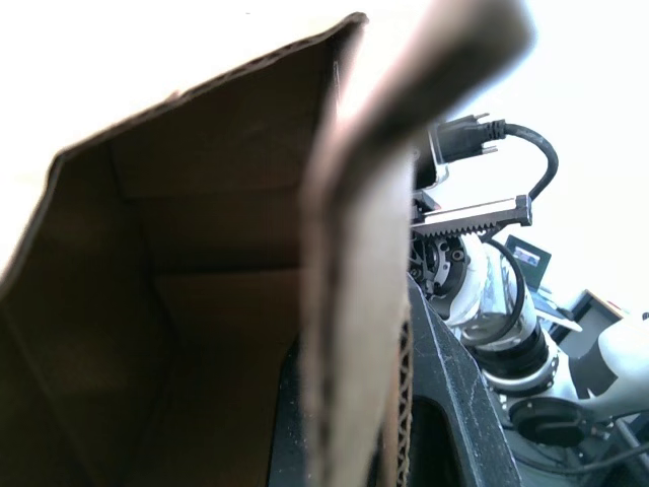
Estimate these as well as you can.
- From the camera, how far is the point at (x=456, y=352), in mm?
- 62 mm
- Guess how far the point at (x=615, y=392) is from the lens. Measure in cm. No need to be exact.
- 30 cm
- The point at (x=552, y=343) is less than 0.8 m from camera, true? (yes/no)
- yes
